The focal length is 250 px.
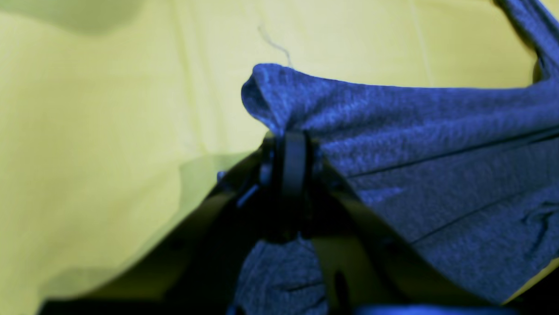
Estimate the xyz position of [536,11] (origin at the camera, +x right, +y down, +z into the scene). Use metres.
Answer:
(0.396, -0.225, 0.366)

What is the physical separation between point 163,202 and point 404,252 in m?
0.20

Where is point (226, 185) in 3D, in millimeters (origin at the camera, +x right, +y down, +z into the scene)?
(-19, 10, 89)

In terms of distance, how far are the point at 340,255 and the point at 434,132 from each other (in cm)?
23.5

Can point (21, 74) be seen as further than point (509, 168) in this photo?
No

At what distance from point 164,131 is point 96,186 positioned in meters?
0.07

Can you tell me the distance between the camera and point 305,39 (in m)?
0.26

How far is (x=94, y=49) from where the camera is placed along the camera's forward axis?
0.699 feet

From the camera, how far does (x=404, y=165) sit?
0.818 ft

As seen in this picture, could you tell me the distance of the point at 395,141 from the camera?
24.1 centimetres

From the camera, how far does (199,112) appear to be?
228mm

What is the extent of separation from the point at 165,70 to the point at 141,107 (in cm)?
3.9

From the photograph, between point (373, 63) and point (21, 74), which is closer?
point (21, 74)

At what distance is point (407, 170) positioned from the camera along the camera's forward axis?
0.25m

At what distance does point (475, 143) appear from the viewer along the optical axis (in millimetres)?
273

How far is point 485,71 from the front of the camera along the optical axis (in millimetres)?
325

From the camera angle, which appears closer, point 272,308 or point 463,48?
point 272,308

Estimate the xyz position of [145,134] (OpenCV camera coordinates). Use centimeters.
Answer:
(-11.2, -1.9, 21.5)

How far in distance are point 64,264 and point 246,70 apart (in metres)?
0.21

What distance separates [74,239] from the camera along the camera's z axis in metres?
0.19
